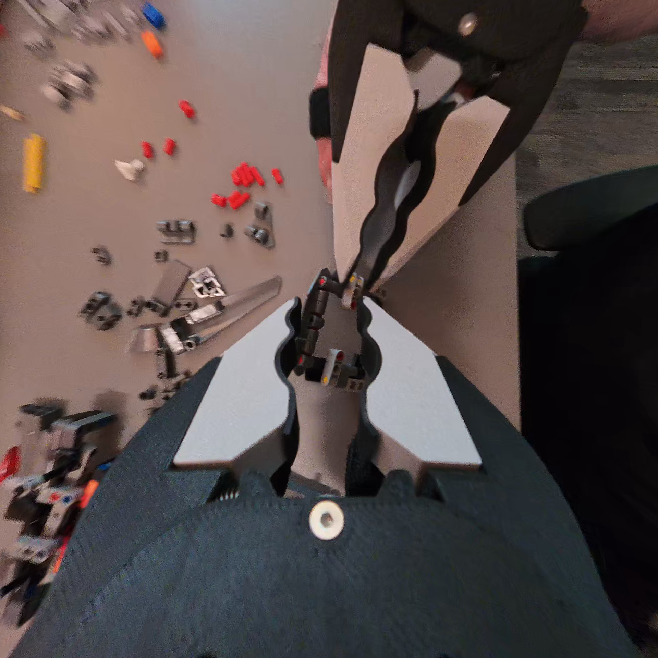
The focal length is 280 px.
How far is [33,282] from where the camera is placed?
0.205 metres

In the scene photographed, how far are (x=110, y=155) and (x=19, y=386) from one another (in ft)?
0.601

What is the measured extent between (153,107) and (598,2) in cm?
30.1

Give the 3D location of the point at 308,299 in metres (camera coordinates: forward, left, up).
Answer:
(0.164, 0.012, 0.017)

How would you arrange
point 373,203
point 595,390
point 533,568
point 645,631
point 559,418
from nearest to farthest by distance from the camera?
point 533,568, point 373,203, point 595,390, point 559,418, point 645,631

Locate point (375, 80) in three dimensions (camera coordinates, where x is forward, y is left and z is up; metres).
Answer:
(0.110, -0.019, 0.099)

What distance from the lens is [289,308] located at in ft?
0.395

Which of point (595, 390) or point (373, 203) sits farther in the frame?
point (595, 390)

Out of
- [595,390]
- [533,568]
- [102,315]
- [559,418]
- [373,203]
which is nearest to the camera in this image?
[533,568]

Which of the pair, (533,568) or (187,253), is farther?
(187,253)

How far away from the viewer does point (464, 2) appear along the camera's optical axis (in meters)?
0.097

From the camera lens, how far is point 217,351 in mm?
199

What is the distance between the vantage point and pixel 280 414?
73 mm

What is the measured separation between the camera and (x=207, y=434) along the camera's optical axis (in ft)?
0.224

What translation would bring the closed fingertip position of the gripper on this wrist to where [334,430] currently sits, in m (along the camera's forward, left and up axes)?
(0.042, -0.004, -0.086)

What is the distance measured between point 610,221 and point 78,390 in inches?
21.83

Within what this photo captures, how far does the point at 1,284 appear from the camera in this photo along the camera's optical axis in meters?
0.206

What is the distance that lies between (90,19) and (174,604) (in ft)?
1.159

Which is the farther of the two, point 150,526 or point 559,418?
point 559,418

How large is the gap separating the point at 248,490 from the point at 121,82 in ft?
1.002

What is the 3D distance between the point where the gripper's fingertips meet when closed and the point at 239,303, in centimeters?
8.0

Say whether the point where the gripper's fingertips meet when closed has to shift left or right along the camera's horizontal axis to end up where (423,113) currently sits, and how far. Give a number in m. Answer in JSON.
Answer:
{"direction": "right", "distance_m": 0.050}

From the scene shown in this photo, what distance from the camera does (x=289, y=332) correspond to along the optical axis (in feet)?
0.344

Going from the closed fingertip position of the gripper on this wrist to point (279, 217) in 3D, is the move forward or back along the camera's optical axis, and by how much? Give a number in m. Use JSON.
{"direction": "forward", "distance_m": 0.052}

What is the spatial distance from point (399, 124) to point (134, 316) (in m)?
0.204

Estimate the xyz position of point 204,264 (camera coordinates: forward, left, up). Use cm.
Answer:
(20.3, 9.2, 4.7)

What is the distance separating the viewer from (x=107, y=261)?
20.2 cm
